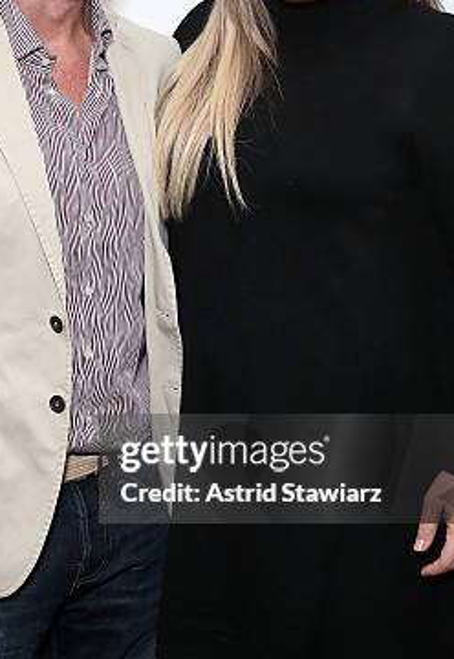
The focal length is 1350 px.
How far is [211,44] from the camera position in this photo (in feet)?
5.69

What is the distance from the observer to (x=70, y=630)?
71.1 inches

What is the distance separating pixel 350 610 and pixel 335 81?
2.11 feet

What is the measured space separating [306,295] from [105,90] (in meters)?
0.38

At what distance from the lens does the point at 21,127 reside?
1.58 m

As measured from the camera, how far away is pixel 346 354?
1616 mm

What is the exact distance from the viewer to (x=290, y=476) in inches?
66.7

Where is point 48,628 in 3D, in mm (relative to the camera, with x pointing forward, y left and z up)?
(1726, 228, -382)

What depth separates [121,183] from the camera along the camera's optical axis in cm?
167

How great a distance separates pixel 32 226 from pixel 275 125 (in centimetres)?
32

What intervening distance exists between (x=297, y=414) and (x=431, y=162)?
1.12 ft

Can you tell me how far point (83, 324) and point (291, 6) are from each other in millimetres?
473

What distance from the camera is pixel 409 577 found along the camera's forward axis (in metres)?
1.69

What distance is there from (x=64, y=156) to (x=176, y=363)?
306mm

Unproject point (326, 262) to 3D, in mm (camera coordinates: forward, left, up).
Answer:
(1605, -118, 79)

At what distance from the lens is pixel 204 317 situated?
1.68m

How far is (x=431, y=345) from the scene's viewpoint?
5.39 ft

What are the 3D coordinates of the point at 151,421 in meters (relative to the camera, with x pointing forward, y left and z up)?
(1.73, 0.10, -0.12)
